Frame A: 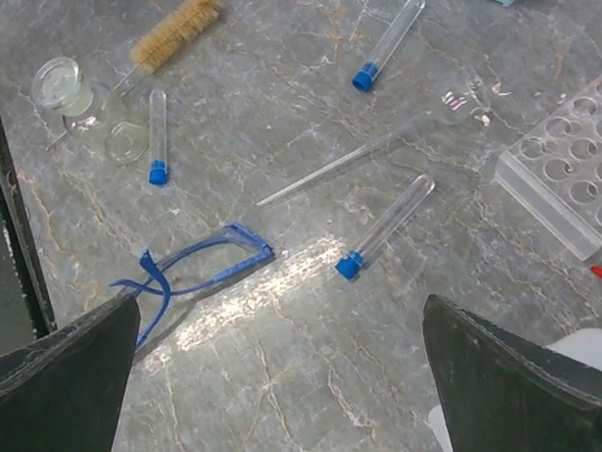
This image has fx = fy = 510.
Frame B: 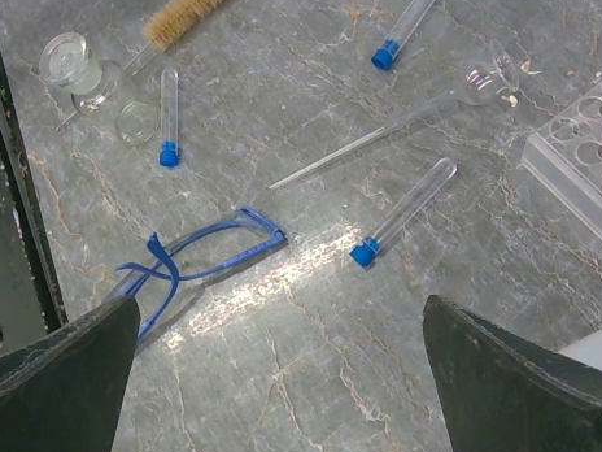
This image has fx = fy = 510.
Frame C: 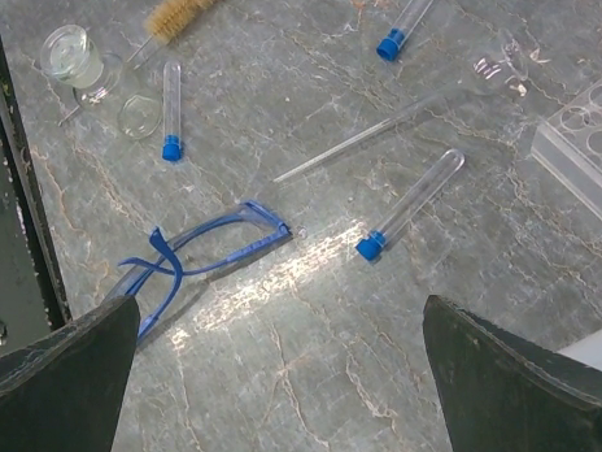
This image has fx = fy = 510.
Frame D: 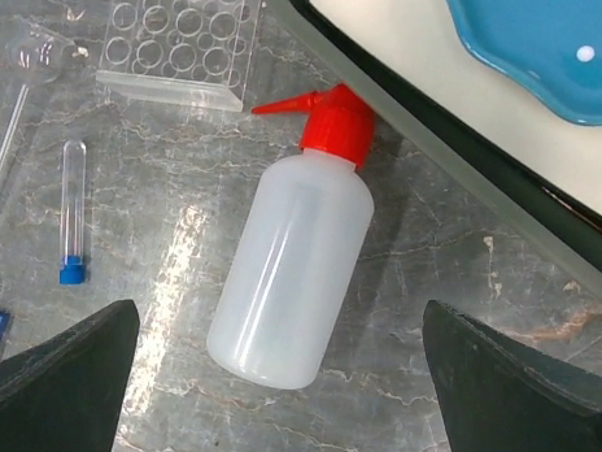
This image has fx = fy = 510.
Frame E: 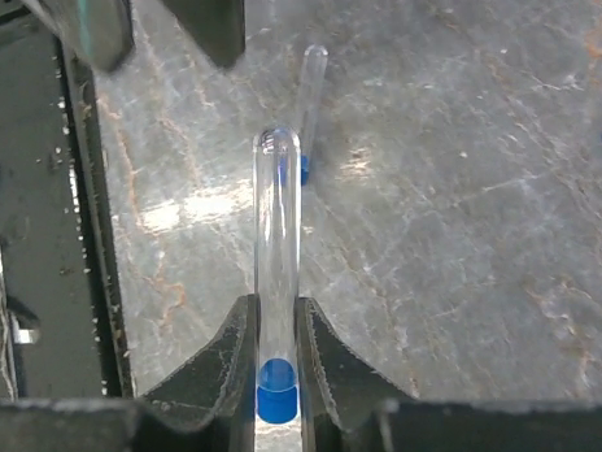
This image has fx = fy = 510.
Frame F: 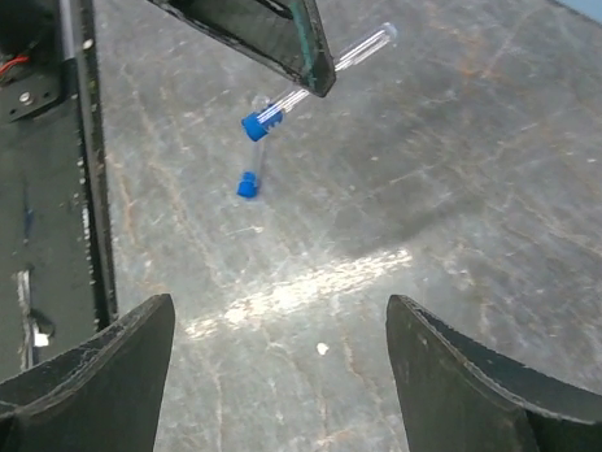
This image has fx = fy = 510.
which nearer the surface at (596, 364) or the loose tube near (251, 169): The surface at (596, 364).
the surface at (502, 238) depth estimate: 31.6 cm.
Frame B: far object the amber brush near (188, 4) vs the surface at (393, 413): The amber brush near (188, 4).
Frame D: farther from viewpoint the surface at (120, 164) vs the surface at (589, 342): The surface at (120, 164).
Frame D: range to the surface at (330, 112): 24.4 cm.
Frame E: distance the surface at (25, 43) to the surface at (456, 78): 29.0 cm.
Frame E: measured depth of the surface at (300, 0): 31.8 cm.
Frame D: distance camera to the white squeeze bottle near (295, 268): 23.3 cm.
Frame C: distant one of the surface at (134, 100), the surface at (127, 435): The surface at (134, 100).
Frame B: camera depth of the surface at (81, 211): 40.3 cm.
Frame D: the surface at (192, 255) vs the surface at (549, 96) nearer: The surface at (549, 96).
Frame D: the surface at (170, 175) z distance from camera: 30.1 cm.
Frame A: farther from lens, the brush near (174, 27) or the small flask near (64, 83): The brush.
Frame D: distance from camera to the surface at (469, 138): 25.1 cm.
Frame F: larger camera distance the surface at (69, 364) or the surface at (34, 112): The surface at (34, 112).
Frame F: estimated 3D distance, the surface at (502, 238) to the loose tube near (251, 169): 18.5 cm.
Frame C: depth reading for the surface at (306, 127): 36.0 cm.
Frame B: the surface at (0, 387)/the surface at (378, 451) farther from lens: The surface at (378, 451).
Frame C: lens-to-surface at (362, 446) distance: 29.0 cm.
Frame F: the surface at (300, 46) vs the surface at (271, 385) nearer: The surface at (300, 46).
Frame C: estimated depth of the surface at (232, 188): 36.4 cm.
